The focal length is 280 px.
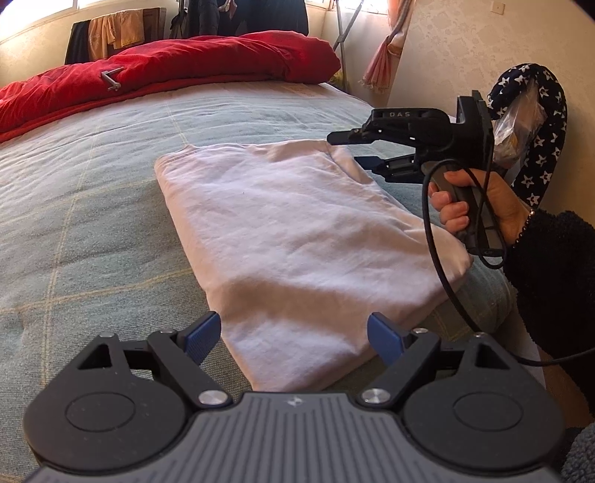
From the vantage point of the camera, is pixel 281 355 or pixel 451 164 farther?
pixel 451 164

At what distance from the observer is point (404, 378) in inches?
2.63

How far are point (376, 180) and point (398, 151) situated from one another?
0.17 metres

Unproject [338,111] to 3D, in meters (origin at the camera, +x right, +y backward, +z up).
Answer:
(0.109, -0.615, 0.342)

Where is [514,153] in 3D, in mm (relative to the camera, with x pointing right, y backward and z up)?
(784, -710, 346)

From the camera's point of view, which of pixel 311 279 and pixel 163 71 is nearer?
pixel 311 279

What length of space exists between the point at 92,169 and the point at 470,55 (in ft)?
5.92

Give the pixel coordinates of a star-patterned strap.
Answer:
[553,124]

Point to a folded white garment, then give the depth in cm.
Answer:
(294, 238), 22.1 cm

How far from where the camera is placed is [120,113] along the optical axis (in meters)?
0.47

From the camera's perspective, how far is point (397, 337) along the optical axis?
103mm

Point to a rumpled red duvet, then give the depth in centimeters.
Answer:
(179,67), 60.9 centimeters

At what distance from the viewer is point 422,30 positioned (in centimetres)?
123.0

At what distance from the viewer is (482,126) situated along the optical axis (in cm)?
21.9

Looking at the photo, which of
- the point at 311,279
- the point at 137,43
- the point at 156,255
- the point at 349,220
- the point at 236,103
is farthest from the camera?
the point at 137,43

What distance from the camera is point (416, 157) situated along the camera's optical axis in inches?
11.20

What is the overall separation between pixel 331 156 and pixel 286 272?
206 mm

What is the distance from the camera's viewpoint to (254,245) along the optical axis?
208 millimetres

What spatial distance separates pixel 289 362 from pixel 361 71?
7.845 feet

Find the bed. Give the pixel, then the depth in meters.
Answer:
(93, 208), 0.244 meters

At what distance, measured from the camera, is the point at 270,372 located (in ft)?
0.47
